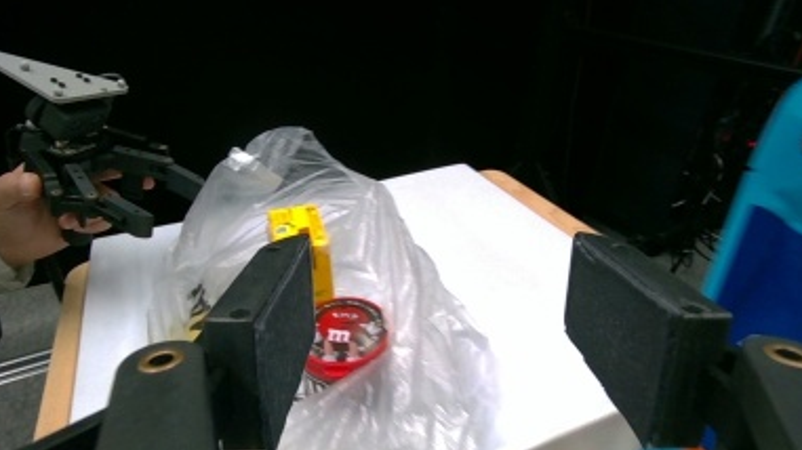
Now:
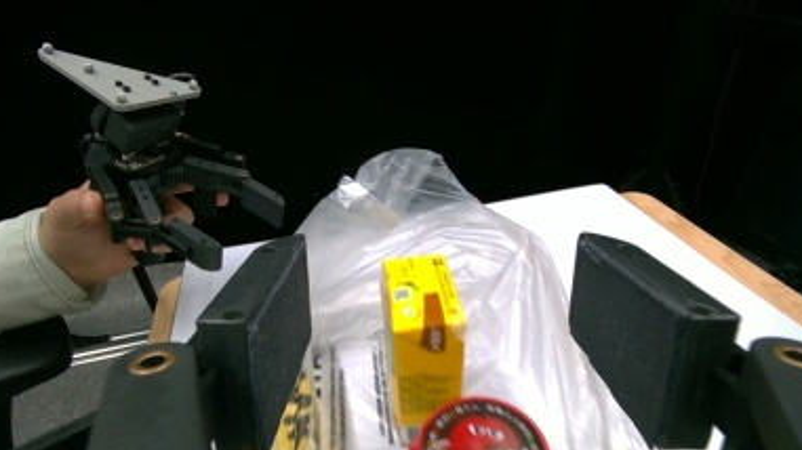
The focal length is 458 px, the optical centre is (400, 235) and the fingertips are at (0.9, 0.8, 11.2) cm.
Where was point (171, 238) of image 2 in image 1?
[106, 210]
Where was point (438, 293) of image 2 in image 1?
[309, 227]
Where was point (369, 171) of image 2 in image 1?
[255, 146]
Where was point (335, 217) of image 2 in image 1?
[228, 181]
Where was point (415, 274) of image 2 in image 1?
[292, 217]
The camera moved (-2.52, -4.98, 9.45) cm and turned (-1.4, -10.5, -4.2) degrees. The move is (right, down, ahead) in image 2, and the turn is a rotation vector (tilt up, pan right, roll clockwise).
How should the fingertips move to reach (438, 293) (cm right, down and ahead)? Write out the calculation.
Same point in image 1: (309, 227)
Lens distortion: small
Without the rotation = (309, 227) rotated by (1.4, 10.5, 4.2) degrees = (395, 213)
Parallax in y = 213 - 293 = -80 px
Pixels from centre = 213 - 235 = -22 px
Depth = (focal length * move down - pixels from centre * move ahead) / parallax = (458 * (-4.98) - (-22) * 9.45) / (-80) = (-2280.84 - (-207.9)) / (-80) = -2072.94 / (-80) = 25.9 cm
Right of the camera = (x - centre x) * depth / focal length = (438 - 400) * 25.9 / 458 = 2.1 cm
Down from the camera = (y - centre y) * depth / focal length = (293 - 235) * 25.9 / 458 = 3.3 cm
Offset = (right, down, depth) - fingertips = (2.1, 3.3, 25.9) - (0.9, 0.8, 11.2) = (1.2, 2.5, 14.7) cm
If I closed now, would that point be between the fingertips? no
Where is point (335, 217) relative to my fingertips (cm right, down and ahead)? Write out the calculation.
Same point in image 1: (228, 181)
Lens distortion: small
Without the rotation = (228, 181) rotated by (1.4, 10.5, 4.2) degrees = (323, 164)
Parallax in y = 164 - 217 = -53 px
Pixels from centre = 164 - 235 = -71 px
Depth = (focal length * move down - pixels from centre * move ahead) / parallax = (458 * (-4.98) - (-71) * 9.45) / (-53) = (-2280.84 - (-670.95)) / (-53) = -1609.89 / (-53) = 30.4 cm
Right of the camera = (x - centre x) * depth / focal length = (335 - 400) * 30.4 / 458 = -4.3 cm
Down from the camera = (y - centre y) * depth / focal length = (217 - 235) * 30.4 / 458 = -1.2 cm
Offset = (right, down, depth) - fingertips = (-4.3, -1.2, 30.4) - (0.9, 0.8, 11.2) = (-5.2, -2.0, 19.2) cm
If I closed now, would that point be between the fingertips? no
